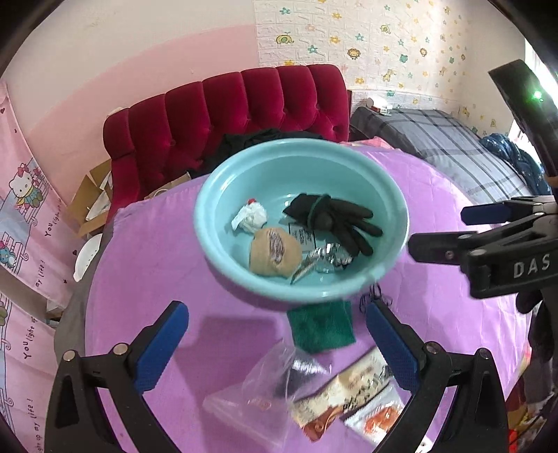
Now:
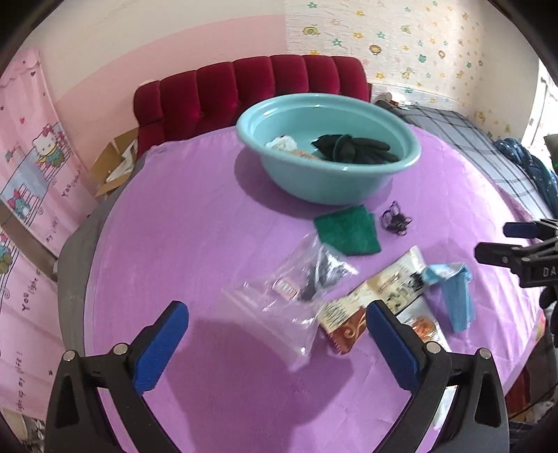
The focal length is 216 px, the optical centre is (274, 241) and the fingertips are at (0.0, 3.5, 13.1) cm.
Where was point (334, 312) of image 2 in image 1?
[305, 411]
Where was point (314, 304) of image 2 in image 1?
[286, 406]
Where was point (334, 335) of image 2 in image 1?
[305, 428]
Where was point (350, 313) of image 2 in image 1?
[319, 413]
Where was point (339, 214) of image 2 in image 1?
[313, 307]
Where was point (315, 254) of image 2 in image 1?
[285, 364]
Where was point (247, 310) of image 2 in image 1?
[226, 413]
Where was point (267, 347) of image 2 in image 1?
[247, 436]
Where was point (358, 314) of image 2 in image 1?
[326, 413]
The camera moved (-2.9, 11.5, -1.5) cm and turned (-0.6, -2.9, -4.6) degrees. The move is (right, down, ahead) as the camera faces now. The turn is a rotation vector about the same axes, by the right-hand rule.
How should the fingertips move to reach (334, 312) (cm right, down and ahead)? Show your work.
Same point in image 1: (305, 411)
Lens distortion: too large to triangulate
Depth: about 18.9 cm
Right of the camera: about 5.6 cm
Down from the camera: about 6.6 cm
From the fingertips = (right, down, depth) - fingertips = (5.6, 6.6, 18.9) - (0.0, 3.5, 13.1) = (5.6, 3.1, 5.8) cm
Between the fingers? no
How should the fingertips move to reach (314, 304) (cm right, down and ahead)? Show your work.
Same point in image 1: (286, 406)
Lens distortion: too large to triangulate
Depth: about 18.3 cm
Right of the camera: about 3.5 cm
Down from the camera: about 5.6 cm
From the fingertips = (right, down, depth) - fingertips = (3.5, 5.6, 18.3) - (0.0, 3.5, 13.1) = (3.5, 2.1, 5.2) cm
Between the fingers? no
